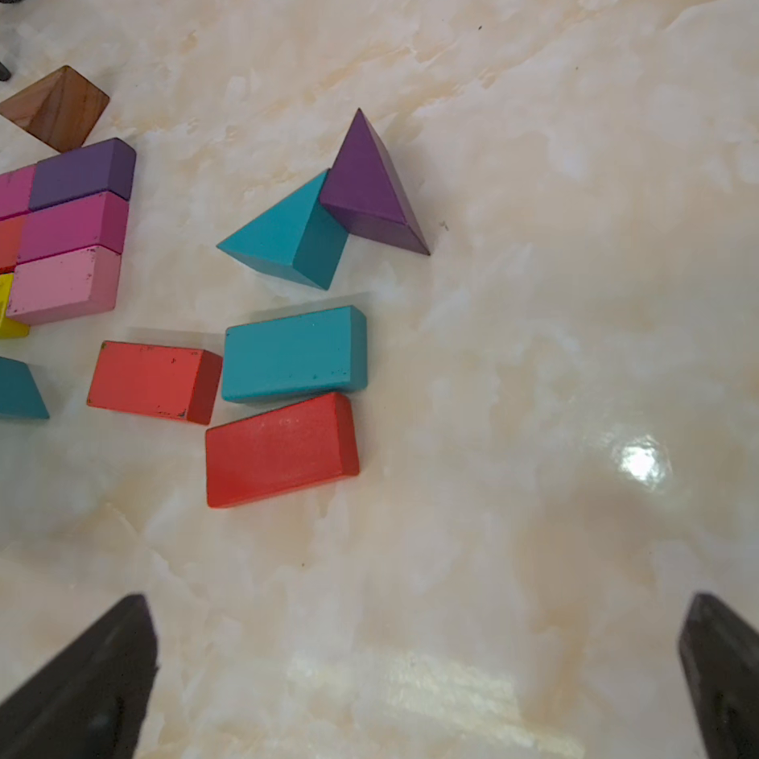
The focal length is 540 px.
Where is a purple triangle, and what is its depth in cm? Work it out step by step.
Pixel: (372, 194)
Edge pixels: (328, 210), (398, 180)
Apparent span = √((398 - 328)² + (210 - 180)²) = 76 px
True span ≈ 3.0 cm
Distance = focal length · true span / apparent span = 540 · 3.0 / 76 = 21.3 cm
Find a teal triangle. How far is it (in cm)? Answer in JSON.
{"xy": [287, 236], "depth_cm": 21.7}
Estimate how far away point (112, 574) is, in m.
0.237
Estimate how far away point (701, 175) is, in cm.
19.8
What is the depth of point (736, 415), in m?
0.174
